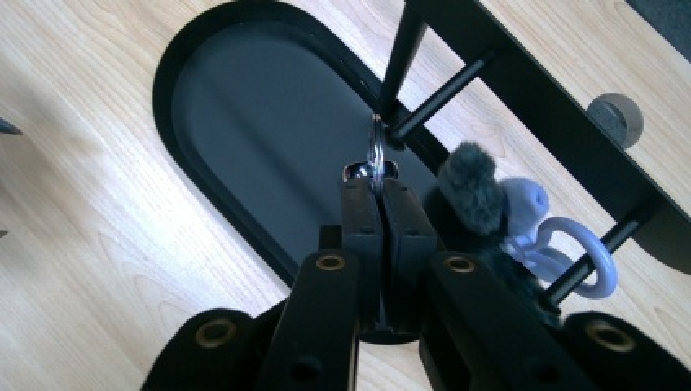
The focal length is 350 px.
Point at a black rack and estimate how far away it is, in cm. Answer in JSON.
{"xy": [553, 105], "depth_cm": 10.4}
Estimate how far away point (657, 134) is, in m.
0.297
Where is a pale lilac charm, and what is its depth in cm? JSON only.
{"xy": [541, 245], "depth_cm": 15.0}
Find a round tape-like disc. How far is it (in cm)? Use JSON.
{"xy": [615, 118], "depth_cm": 29.7}
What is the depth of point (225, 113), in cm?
29.2
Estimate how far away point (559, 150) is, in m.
0.119
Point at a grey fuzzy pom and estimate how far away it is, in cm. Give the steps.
Location: (470, 184)
Edges: (452, 152), (499, 225)
Size in the image = √((499 - 452)² + (225 - 152)²) = 87 px
True size ≈ 3.7 cm
Distance = focal length · true size / size in the image = 350 · 3.7 / 87 = 14.9 cm
